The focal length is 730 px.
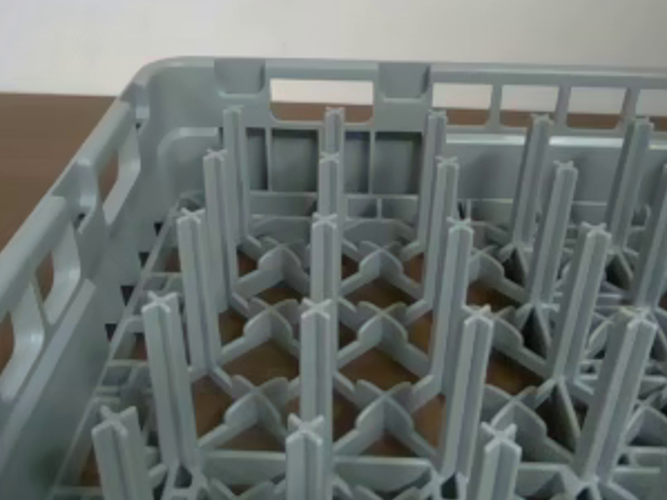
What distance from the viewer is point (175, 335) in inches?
9.89

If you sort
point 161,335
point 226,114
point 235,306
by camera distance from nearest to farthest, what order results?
1. point 161,335
2. point 235,306
3. point 226,114

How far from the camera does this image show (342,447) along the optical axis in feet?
0.958

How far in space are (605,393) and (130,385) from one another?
0.194 meters

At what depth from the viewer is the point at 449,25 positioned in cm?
57.2

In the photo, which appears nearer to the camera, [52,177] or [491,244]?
[491,244]

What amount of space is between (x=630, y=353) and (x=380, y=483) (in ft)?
0.339

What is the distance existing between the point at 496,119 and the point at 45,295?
0.892 feet

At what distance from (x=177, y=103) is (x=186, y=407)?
0.688 ft

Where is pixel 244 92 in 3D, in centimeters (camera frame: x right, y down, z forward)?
(-5.2, -9.2, 41.5)

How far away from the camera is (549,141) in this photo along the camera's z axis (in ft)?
1.279

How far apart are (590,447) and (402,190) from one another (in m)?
0.206

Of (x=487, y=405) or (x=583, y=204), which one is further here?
(x=583, y=204)

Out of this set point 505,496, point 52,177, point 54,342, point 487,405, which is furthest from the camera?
point 52,177

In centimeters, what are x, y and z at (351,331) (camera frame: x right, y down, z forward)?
(0.9, 3.9, 35.9)

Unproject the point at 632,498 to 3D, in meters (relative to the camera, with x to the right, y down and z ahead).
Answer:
(0.110, 0.091, 0.273)

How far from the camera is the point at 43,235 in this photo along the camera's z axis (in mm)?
268

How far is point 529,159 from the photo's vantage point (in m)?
0.396

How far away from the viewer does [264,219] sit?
431 millimetres

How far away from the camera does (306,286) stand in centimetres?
38.1

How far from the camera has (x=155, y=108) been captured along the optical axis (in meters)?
0.407

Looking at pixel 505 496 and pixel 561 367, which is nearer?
pixel 505 496

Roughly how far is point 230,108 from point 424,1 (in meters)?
0.228
